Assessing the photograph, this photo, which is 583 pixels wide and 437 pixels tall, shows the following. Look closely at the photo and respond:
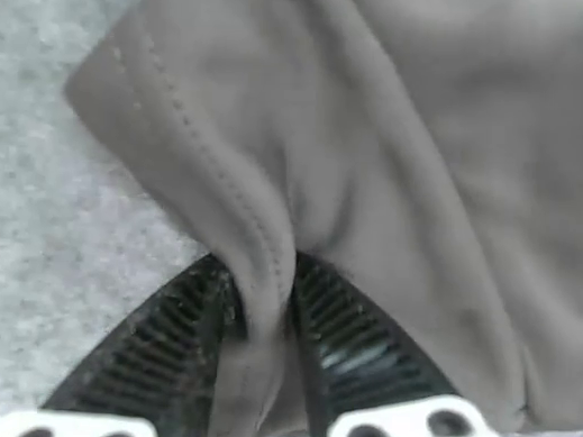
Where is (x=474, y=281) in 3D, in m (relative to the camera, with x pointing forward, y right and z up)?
(0.120, 0.042, -0.015)

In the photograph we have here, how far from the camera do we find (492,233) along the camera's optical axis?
118 mm

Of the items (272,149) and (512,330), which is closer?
(272,149)

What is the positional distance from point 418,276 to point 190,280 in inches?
2.07

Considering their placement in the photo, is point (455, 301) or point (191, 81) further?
point (455, 301)

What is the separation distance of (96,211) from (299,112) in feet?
0.158

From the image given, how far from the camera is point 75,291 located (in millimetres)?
118

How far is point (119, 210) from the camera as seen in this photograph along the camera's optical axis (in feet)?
0.358

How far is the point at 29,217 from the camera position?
10.9cm

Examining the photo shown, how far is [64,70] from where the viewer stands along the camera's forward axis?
0.095 meters

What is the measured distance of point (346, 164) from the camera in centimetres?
10.8

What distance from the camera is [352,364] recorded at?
9.3 centimetres

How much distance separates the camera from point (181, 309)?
0.104m

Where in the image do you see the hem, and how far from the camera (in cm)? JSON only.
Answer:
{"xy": [221, 187], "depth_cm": 10.2}

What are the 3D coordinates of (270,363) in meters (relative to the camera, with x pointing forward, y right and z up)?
(0.122, -0.005, -0.034)

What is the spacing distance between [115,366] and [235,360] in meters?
0.036

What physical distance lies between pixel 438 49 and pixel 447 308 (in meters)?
0.061
